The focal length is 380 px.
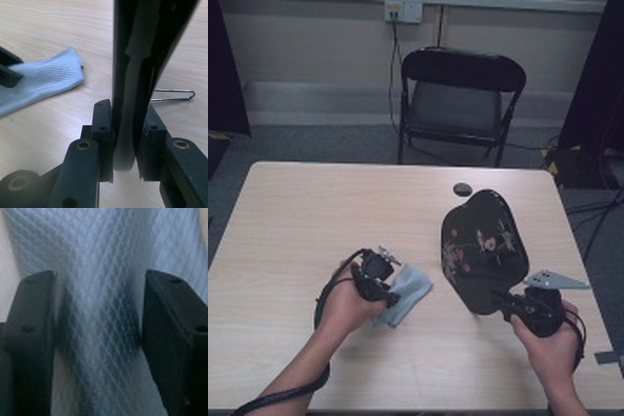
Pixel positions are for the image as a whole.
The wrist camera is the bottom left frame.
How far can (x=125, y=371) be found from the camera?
3.75 inches

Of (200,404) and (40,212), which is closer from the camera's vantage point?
(200,404)

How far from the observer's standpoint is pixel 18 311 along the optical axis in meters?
0.08

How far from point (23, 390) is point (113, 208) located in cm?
5.2

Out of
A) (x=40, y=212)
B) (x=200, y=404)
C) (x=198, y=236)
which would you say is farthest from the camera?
(x=198, y=236)

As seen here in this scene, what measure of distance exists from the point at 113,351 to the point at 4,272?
53 mm

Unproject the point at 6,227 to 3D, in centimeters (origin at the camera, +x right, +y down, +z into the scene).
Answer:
(-3.4, -2.9, 12.7)

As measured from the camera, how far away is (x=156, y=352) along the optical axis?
0.09 m

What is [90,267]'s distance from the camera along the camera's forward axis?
0.310ft

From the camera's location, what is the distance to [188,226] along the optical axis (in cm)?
11.9

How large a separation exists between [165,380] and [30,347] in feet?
0.10

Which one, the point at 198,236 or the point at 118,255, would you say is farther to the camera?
the point at 198,236

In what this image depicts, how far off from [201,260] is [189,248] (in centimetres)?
1.0

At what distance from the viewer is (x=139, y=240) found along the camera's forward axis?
0.340 feet

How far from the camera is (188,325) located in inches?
3.00

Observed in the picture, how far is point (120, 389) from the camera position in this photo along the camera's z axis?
9.4 centimetres

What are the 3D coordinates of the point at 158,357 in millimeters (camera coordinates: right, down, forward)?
(12, 10, 88)
